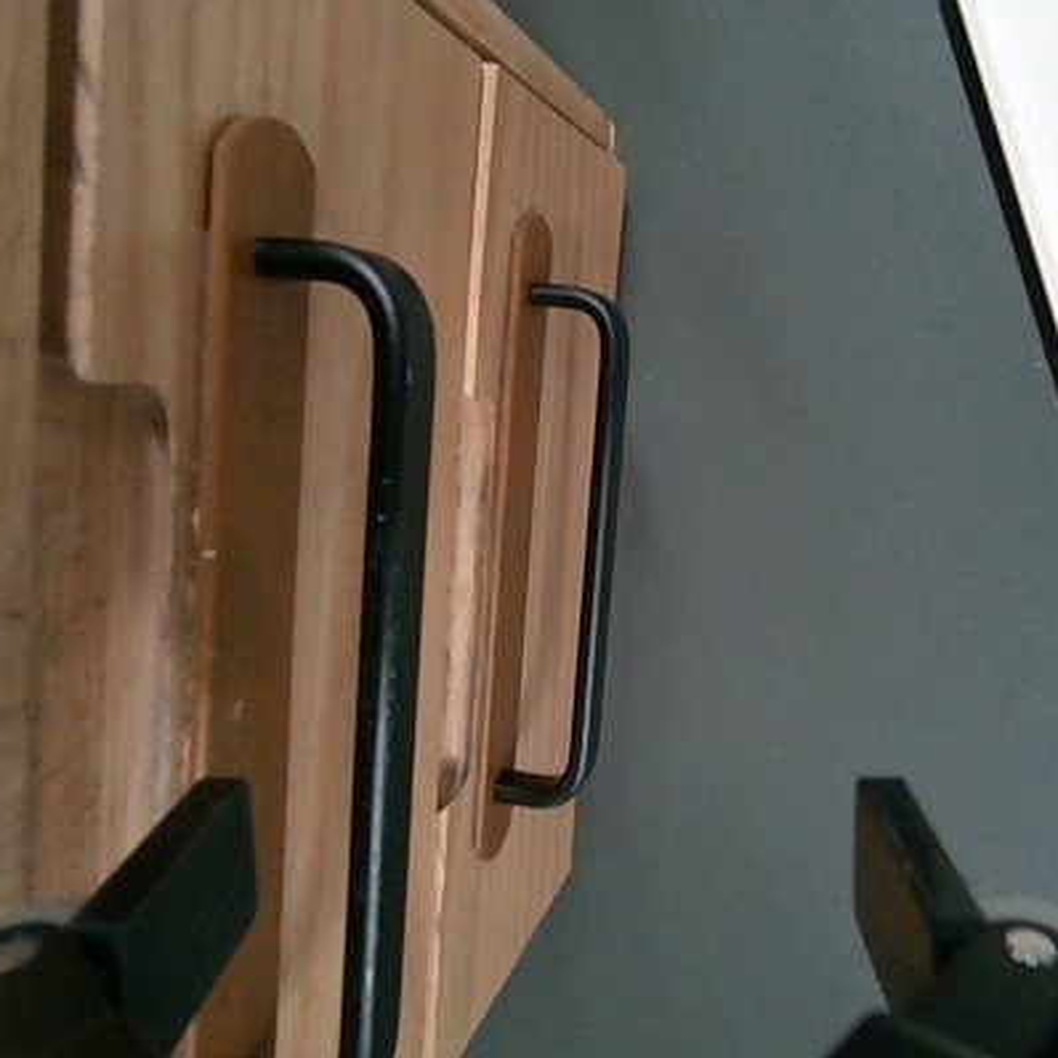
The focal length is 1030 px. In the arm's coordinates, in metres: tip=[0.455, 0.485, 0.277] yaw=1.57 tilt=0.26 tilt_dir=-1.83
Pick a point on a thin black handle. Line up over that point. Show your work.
Thin black handle: pixel (522, 788)
Where the gripper would land: (761, 523)
Error right in the picture ≈ -0.065 m
Error up in the picture ≈ -0.070 m
Picture right, in the arm's axes = (cos(yaw), sin(yaw)) = (cos(1.57), sin(1.57)) = (0.001, 1.000)
Picture up, in the arm's axes = (-sin(yaw), cos(yaw)) = (-1.000, 0.001)
Move = error right * picture right + error up * picture up = -0.065 * (0.001, 1.000) + (-0.070) * (-1.000, 0.001) = (0.070, -0.065) m
New position = tip + move = (0.455, 0.485) + (0.070, -0.065) = (0.525, 0.420) m
Distance to move = sqrt(0.070^2 + (-0.065)^2) = 0.096 m
Lined up to begin with (within 0.02 m)? 0.096 >= 0.02, so no
